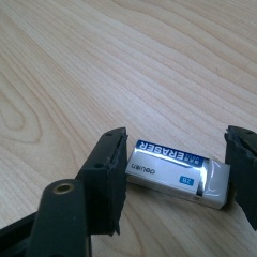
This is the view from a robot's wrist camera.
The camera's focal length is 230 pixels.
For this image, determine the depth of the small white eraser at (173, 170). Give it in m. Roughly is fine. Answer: 0.08
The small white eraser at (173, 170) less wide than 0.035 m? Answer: Yes
